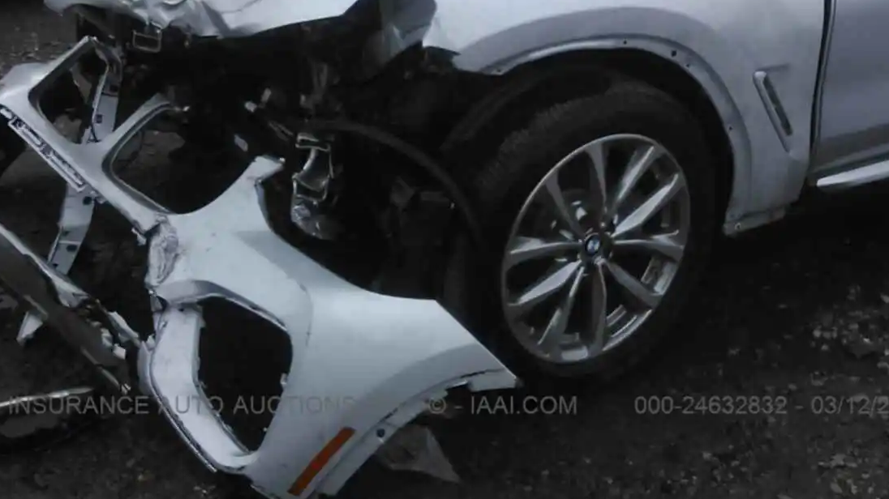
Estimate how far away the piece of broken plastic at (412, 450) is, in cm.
287.1
